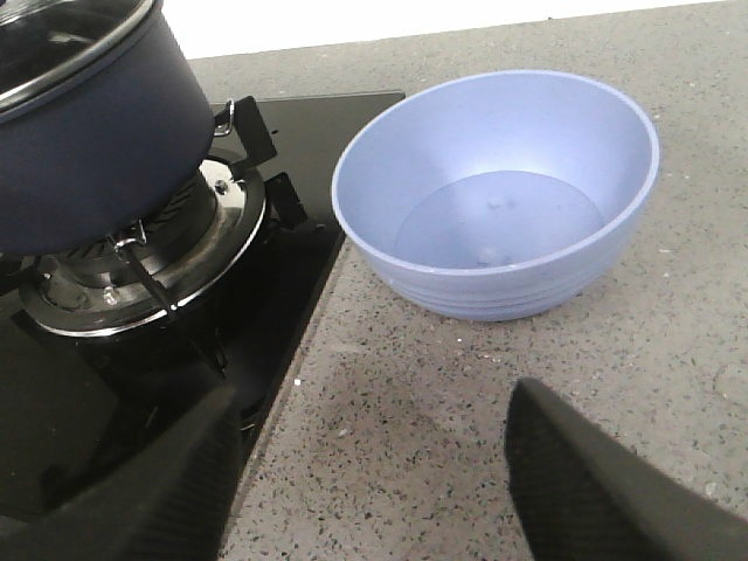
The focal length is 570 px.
Quick check: width of the bowl seen at (492, 193), in inches? Round it. Reply in plain English.
Answer:
I'd estimate 6 inches.
From where this photo was taken, how far away is the bowl seen at (492, 193), in inches? Round it. Reply in plain English.
Answer:
Around 13 inches.
